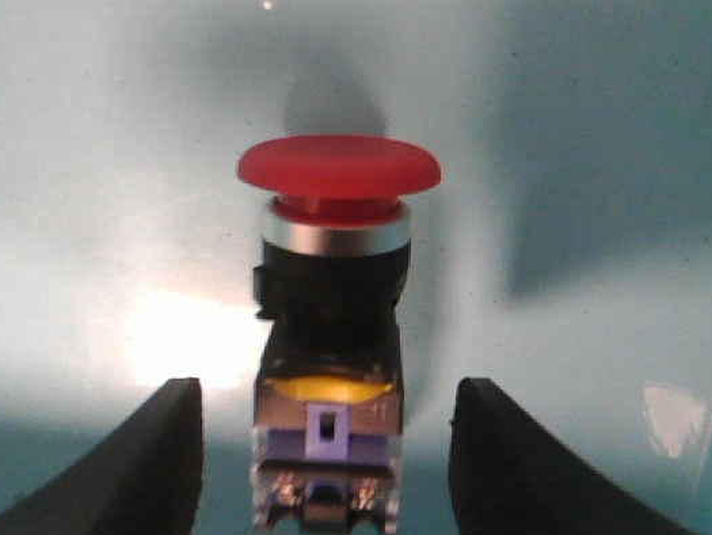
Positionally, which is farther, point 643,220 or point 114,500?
point 643,220

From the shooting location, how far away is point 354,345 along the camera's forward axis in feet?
0.399

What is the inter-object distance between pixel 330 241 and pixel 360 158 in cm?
1.6

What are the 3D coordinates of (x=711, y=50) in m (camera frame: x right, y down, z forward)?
(0.072, -0.044, 0.139)

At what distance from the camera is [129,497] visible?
3.12 inches

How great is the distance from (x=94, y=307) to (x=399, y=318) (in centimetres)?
7.6

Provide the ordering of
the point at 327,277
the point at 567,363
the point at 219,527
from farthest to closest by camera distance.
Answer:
the point at 219,527
the point at 567,363
the point at 327,277

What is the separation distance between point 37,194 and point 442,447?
0.116m

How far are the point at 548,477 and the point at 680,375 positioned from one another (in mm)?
91

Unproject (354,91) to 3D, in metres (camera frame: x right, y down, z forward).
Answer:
(0.000, -0.038, 0.145)

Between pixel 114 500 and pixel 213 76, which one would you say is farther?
pixel 213 76

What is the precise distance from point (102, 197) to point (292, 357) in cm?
6.7

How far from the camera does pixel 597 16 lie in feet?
0.453

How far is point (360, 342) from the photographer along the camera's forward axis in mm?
122

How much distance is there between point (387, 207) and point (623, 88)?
0.060 m

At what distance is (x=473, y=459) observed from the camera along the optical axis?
0.350 feet

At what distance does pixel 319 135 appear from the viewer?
0.147 m

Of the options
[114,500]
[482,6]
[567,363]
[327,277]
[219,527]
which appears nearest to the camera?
[114,500]

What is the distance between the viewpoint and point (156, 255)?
0.159 meters

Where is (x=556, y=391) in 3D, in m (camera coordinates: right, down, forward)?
(0.048, 0.030, 0.162)

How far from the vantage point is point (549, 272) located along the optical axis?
154mm

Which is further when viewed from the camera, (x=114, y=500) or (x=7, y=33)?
(x=7, y=33)

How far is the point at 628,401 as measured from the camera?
0.531 ft
